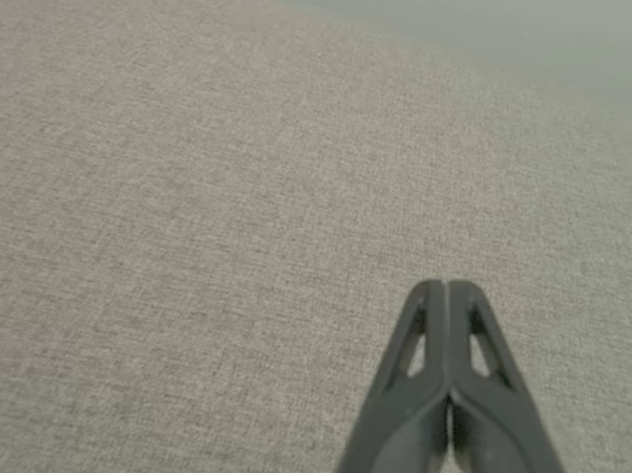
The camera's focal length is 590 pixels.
Distance from camera: which is greater, the spot at pixel 399,433 or the spot at pixel 79,249? The spot at pixel 79,249.
Depth reading at the spot at pixel 329,313? ~20.3 centimeters.
Estimate the distance between the camera and the spot at pixel 619,203. ~27.6 centimeters.
Work out how far the spot at pixel 46,307 is from the camera's viewpoint. ~19.4 centimeters.
camera to the spot at pixel 295,215 distance pls ~23.6 centimeters.
Can you tell how far the spot at pixel 230,186 is from the camera? ~24.3 centimeters.
what is distance between the spot at pixel 399,433 and the spot at pixel 619,203 ~24.9 centimeters.
